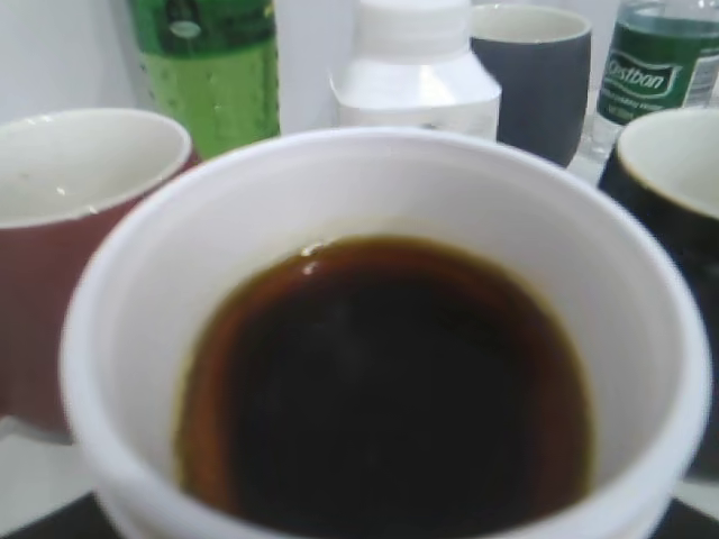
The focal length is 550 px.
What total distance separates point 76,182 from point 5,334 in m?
0.067

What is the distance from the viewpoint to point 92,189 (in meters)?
0.196

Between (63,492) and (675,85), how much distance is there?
325 mm

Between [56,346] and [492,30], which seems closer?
[56,346]

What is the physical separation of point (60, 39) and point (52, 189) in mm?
131

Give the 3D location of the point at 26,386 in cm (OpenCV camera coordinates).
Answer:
(-9.4, 3.8, 15.8)

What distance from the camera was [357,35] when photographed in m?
0.183

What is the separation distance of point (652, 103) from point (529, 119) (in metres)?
0.080

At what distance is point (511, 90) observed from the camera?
26.7cm

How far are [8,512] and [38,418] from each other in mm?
26

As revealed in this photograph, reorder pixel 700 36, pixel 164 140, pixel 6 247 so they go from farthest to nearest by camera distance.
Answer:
pixel 700 36
pixel 164 140
pixel 6 247

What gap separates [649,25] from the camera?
290 millimetres

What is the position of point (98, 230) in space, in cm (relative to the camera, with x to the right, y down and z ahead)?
(-6.4, -0.5, 13.7)

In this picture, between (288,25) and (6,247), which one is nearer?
(6,247)

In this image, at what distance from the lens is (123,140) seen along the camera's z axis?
0.623 feet

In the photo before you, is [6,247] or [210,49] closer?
[6,247]

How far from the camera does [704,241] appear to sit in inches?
5.25

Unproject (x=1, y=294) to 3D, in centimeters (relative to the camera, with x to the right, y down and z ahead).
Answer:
(-8.9, 1.1, 13.9)

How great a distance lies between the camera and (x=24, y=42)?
10.86 inches

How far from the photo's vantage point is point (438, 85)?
0.173 metres

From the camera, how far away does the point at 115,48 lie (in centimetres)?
29.5

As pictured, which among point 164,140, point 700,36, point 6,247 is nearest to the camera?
point 6,247

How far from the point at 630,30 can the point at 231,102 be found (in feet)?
0.707
